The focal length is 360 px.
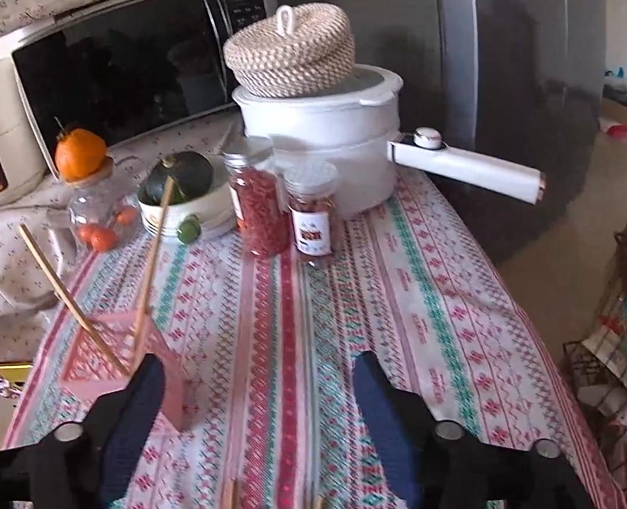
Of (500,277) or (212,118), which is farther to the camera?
(212,118)

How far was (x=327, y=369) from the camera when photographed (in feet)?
1.119

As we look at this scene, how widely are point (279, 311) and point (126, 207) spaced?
35.7 centimetres

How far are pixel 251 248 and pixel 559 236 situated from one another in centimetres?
100.0

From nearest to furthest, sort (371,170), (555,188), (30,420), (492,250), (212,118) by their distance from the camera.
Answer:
(30,420)
(371,170)
(212,118)
(492,250)
(555,188)

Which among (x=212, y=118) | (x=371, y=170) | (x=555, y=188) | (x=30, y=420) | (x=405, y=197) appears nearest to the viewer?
(x=30, y=420)

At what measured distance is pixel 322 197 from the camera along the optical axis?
0.400 meters

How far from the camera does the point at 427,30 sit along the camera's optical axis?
51.1 cm

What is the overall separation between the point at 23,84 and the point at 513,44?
0.839 meters

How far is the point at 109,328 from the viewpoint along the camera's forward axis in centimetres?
28.2

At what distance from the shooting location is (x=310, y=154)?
1.463 feet

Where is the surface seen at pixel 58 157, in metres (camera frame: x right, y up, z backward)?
(-0.377, 0.153, -0.430)

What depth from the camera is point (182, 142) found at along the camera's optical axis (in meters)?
0.646

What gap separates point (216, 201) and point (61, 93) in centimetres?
35.0

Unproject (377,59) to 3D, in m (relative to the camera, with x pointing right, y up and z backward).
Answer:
(0.140, 0.391, -0.647)

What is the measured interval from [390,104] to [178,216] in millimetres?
323

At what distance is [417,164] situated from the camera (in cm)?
46.8

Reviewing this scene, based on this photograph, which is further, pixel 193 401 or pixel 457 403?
pixel 193 401

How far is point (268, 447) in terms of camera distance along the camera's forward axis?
0.923ft

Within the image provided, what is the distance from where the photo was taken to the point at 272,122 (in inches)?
17.24

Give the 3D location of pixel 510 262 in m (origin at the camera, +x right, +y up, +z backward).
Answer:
(0.549, -0.015, -0.897)

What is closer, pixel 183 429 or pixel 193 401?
pixel 183 429

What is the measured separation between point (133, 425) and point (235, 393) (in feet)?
0.870
